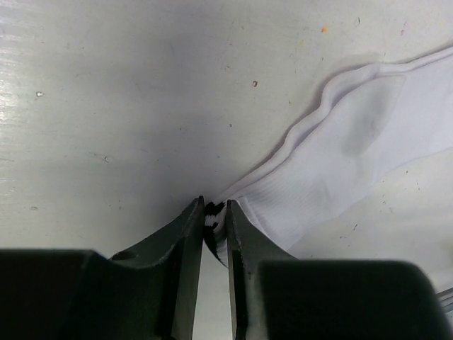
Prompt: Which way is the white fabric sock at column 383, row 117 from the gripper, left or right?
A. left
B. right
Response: B. right

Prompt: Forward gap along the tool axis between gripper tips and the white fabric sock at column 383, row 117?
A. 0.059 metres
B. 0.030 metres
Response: A. 0.059 metres

